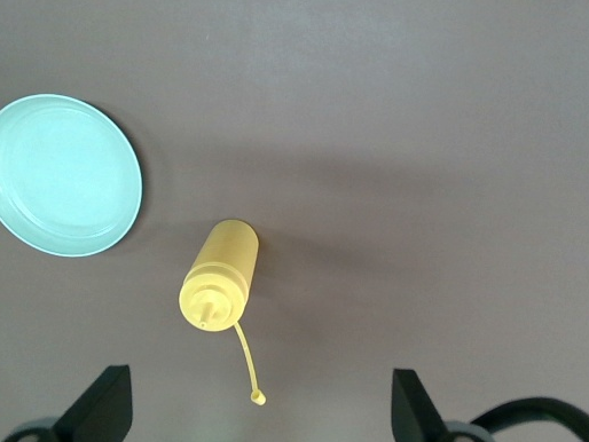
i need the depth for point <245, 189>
0.55 metres
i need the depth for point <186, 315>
0.42 metres
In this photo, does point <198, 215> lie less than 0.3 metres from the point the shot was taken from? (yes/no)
no
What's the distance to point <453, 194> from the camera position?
0.54 metres
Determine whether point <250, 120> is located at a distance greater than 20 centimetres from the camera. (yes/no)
yes
